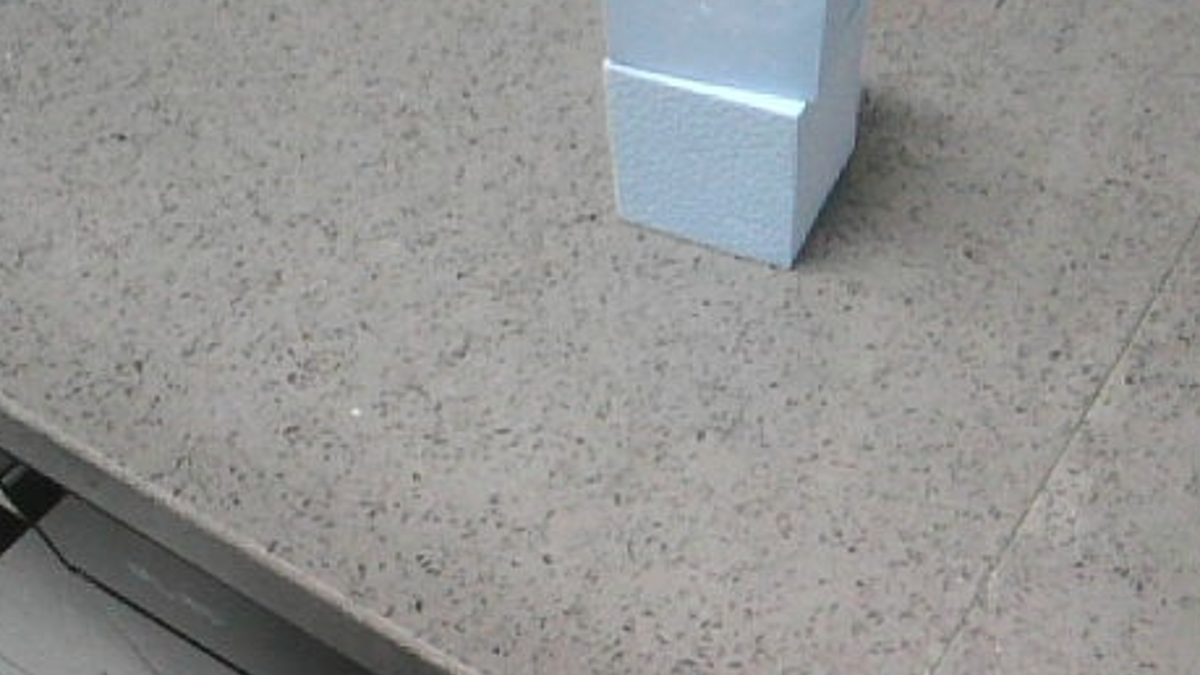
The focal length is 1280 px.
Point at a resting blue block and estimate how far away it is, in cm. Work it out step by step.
Pixel: (720, 166)
Opposite edges: (610, 133), (853, 133)
Apparent size = 853 - 610 = 243 px
Real size ≈ 7.8 cm
Depth = focal length * real size / apparent size = 1280 * 7.8 / 243 = 41.1 cm
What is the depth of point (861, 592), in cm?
33.7
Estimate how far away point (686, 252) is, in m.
0.40
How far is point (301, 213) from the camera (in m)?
0.41
